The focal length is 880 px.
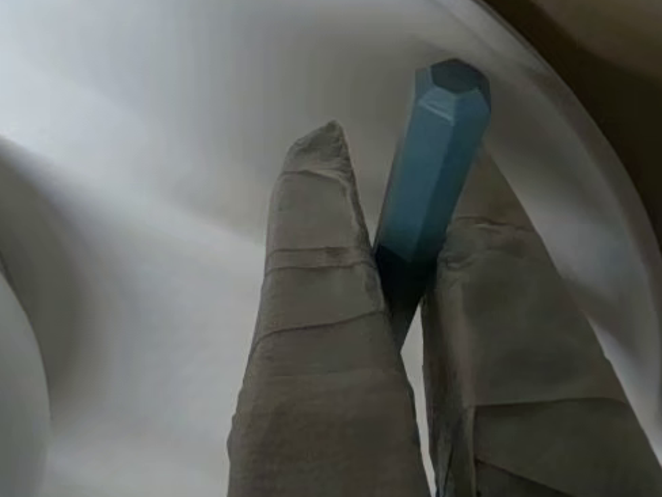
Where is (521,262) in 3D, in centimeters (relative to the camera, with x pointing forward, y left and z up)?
(11.2, -2.4, -0.2)

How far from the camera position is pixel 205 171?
7.03 inches

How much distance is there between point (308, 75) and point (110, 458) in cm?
14.3

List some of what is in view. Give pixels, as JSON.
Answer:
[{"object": "chopstick", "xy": [429, 163]}]

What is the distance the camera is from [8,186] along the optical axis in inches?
7.56

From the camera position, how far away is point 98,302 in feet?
0.692

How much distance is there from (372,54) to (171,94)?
4.1cm

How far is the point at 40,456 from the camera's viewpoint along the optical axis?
0.183 meters

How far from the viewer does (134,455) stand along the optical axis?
0.818ft

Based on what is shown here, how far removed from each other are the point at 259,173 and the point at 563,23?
0.065 meters

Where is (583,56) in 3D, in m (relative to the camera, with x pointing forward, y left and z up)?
(0.154, -0.045, 0.034)

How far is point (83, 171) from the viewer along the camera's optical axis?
0.185 m

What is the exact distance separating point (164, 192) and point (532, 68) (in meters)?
0.081

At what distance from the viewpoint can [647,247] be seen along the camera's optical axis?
16.7cm

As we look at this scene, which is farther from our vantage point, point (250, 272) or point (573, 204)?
point (250, 272)

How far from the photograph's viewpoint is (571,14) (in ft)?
0.493

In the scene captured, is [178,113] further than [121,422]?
No

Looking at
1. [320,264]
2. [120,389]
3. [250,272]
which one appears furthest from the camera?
[120,389]
